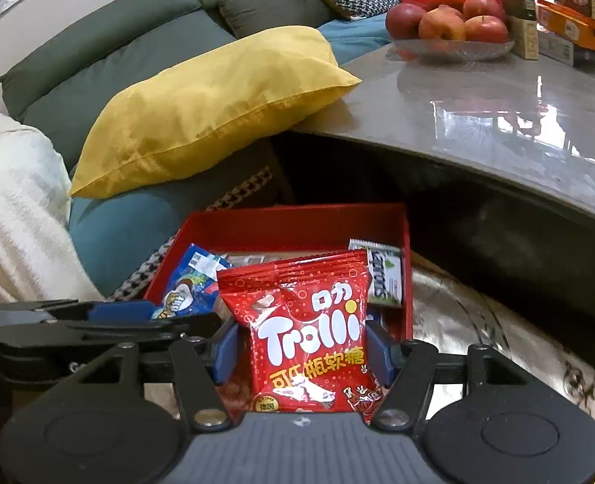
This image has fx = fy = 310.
Seen from the camera, the surface at (x=310, y=101) lies at a depth of 292 millimeters.
The surface at (x=80, y=192) lies at roughly 356 millimeters from the camera.
The z-distance from the camera to the surface at (x=100, y=183) is 361 millimeters.
The straight-line distance between the surface at (x=406, y=112) and the surface at (x=310, y=101) is 105 millimeters.
